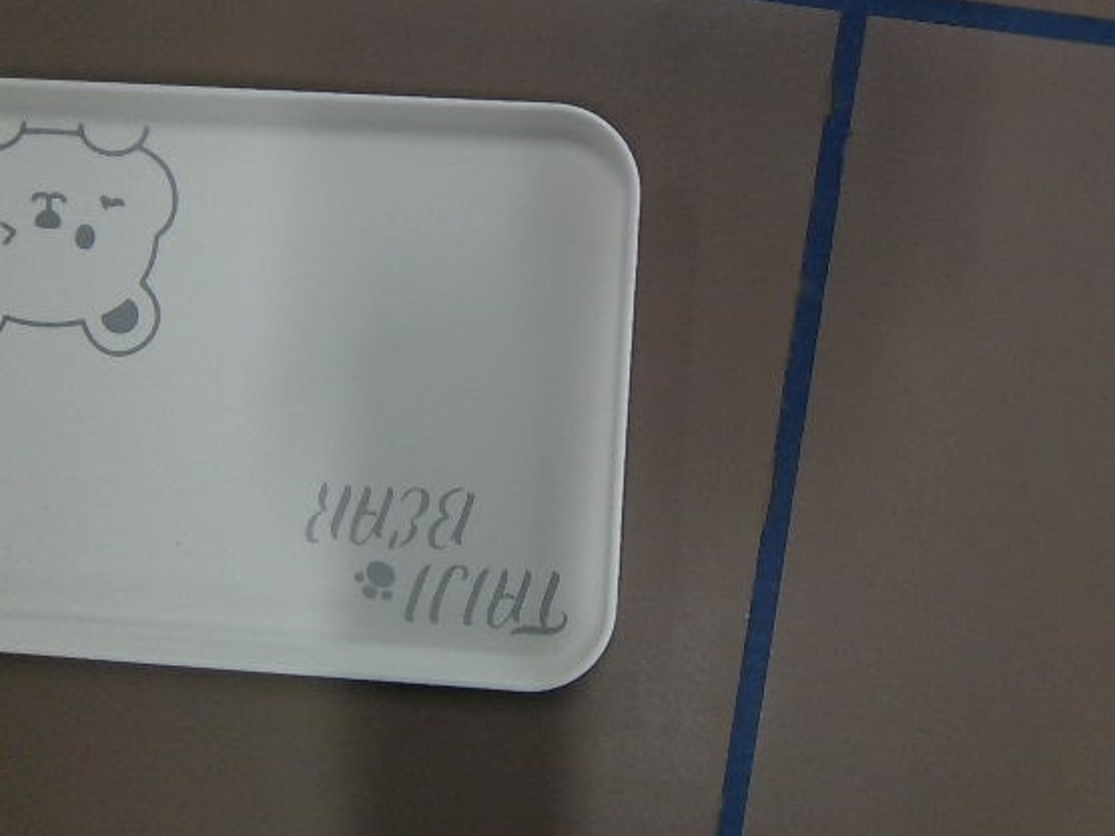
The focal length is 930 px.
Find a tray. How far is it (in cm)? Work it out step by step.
Location: (317, 329)
Edges: (295, 673), (321, 94)
Span in the image = sqrt((321 - 295)^2 + (673 - 94)^2) = 580 px
Actual span: about 22.6 cm
Depth = focal length * actual span / span in the image = 930 * 22.6 / 580 = 36.2 cm
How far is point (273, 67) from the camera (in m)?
0.36
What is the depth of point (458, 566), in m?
0.36
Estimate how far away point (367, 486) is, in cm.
36.4
